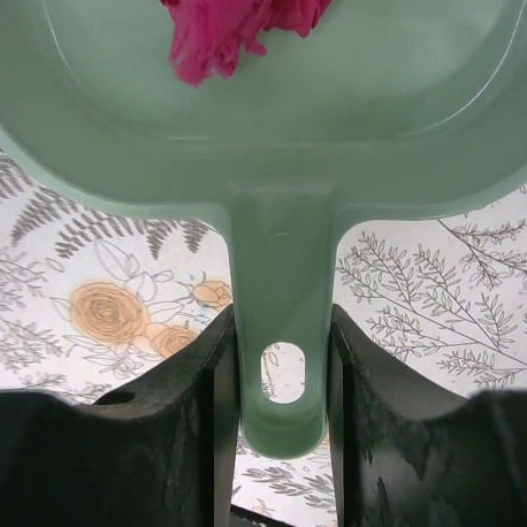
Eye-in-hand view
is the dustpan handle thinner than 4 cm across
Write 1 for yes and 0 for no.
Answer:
1
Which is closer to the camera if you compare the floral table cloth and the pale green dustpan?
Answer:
the pale green dustpan
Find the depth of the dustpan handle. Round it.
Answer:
around 11 cm
